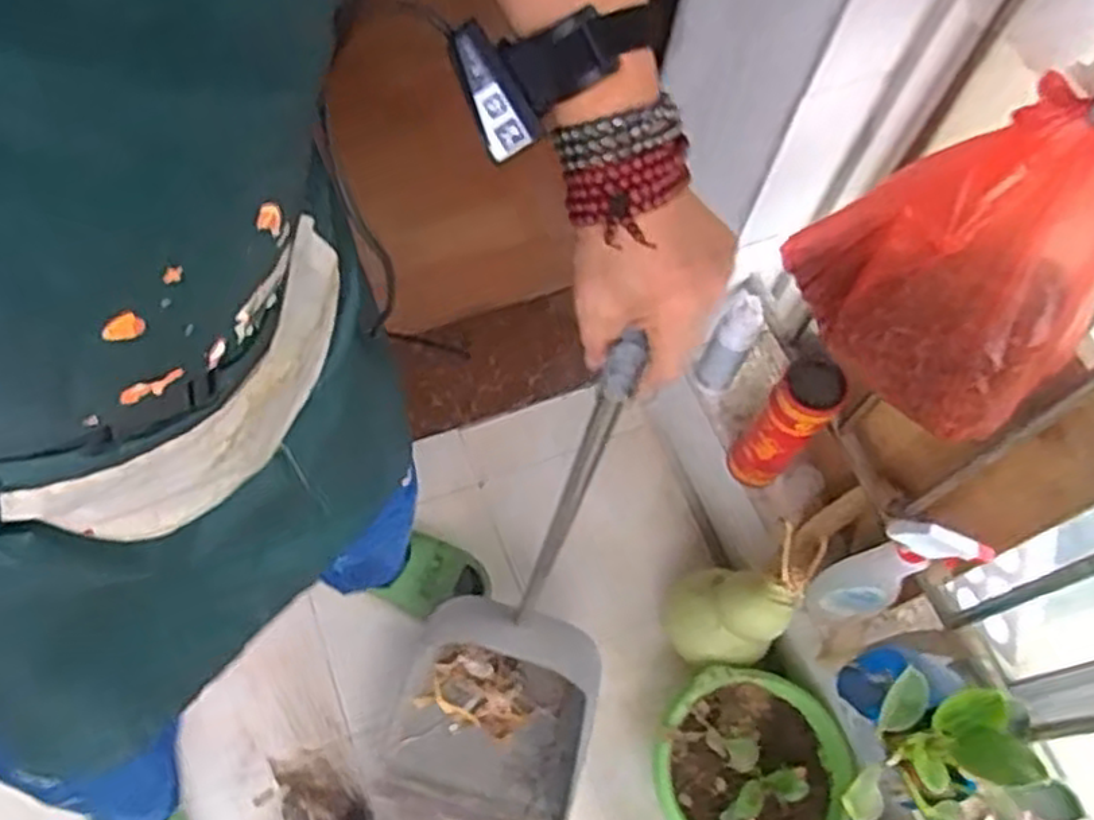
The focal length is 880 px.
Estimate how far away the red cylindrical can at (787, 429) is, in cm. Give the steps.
Edge pixels: (833, 361), (744, 486)
Actual span ≈ 20.3 cm
Apparent span = √((833 − 744)² + (486 − 361)²) = 153 px
Depth = focal length × actual span ÷ apparent span = 880 × 20.3 ÷ 153 = 116.8 cm
